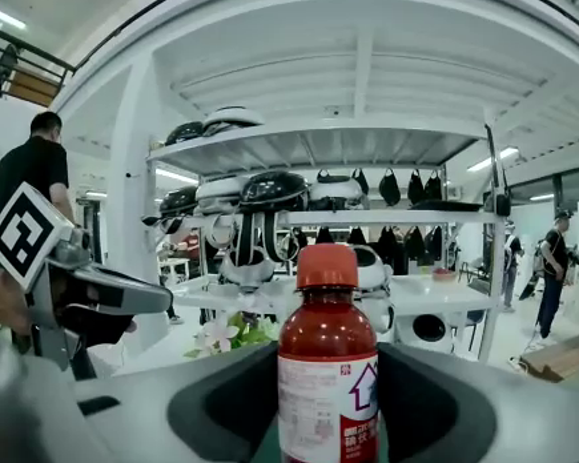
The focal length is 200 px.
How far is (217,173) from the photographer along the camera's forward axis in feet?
5.645

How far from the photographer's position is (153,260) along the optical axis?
1251 millimetres

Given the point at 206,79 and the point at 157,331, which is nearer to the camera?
the point at 157,331

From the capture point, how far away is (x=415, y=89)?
169.7cm

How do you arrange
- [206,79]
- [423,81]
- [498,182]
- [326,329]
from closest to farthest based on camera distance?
[326,329], [498,182], [423,81], [206,79]

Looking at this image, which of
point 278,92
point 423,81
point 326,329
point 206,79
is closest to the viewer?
point 326,329

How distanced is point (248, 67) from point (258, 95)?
0.469 meters

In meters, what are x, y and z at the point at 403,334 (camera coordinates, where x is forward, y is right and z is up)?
(0.881, 0.596, -0.555)

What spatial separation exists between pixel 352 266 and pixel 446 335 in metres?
1.163

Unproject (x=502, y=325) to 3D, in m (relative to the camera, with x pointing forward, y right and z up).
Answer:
(1.718, 2.996, -1.334)

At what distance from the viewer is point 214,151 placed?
3.855 feet

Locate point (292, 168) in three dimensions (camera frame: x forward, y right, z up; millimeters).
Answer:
(1558, 13, 492)

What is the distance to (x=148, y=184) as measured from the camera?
1225mm

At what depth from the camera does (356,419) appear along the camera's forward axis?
0.058m

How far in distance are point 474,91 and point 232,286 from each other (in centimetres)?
296.4

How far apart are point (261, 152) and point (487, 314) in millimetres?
1599

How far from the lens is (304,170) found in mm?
1534

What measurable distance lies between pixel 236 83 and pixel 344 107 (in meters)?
1.302

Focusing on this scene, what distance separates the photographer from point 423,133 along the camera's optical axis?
2.620 feet

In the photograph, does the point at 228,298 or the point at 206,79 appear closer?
the point at 228,298

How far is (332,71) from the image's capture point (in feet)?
5.614

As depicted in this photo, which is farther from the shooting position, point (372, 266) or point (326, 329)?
point (372, 266)

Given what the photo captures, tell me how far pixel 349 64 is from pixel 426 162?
1.233m
